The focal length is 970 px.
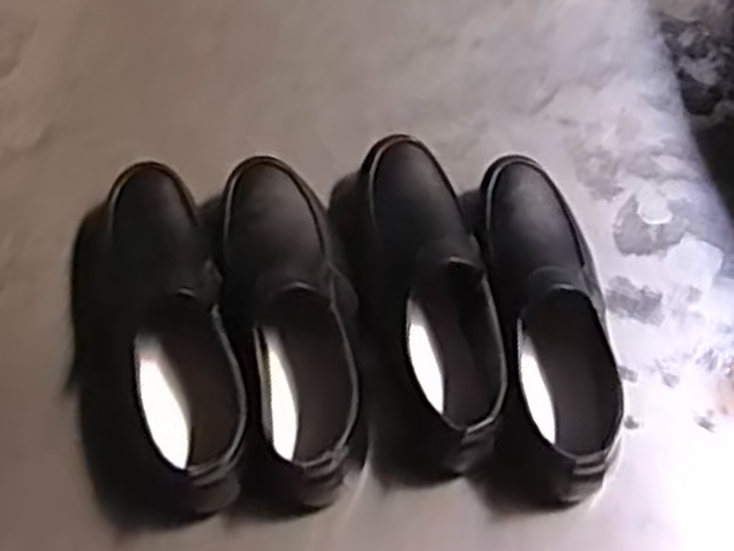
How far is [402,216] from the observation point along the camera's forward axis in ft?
2.531

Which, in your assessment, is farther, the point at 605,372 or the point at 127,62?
the point at 127,62

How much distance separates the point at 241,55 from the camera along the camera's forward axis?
0.953 meters

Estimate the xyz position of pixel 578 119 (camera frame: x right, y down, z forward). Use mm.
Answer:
(206, -152, 919)

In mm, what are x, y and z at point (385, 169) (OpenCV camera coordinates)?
(16, -91, 826)

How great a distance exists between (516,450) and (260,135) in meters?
0.374

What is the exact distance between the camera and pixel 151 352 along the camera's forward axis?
2.557 feet

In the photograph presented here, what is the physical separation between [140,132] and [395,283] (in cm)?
31.3

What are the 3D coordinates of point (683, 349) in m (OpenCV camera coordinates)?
(0.263, 0.062, 0.790)

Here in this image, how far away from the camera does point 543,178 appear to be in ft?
2.704

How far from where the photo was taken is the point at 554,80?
0.943 meters

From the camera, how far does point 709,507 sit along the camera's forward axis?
731 mm

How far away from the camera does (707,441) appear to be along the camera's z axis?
75.1 cm

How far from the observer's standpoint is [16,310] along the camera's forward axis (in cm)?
82.5

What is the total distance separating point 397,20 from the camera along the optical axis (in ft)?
3.223

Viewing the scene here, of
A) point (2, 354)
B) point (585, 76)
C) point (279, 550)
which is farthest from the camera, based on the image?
point (585, 76)

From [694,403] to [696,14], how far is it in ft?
1.485

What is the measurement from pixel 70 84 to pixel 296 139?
223 mm

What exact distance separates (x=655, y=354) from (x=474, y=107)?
11.78 inches

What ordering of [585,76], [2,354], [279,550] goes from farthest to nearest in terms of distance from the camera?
[585,76] → [2,354] → [279,550]

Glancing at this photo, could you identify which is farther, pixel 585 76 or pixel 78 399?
pixel 585 76

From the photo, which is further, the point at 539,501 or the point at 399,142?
the point at 399,142

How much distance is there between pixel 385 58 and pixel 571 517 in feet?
1.569
